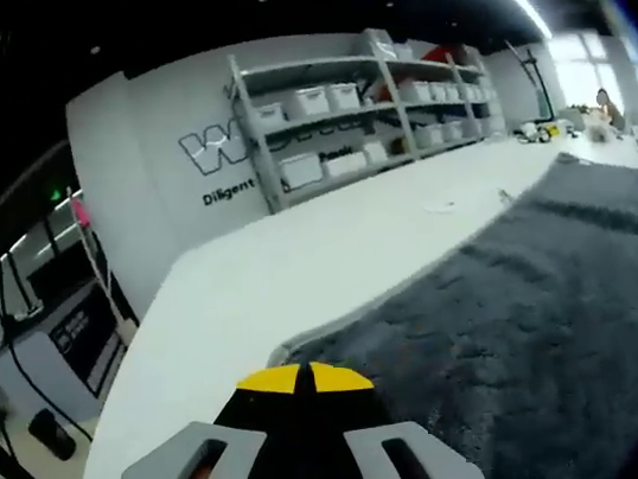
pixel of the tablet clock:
tablet clock not found
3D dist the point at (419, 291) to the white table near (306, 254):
20.7 cm
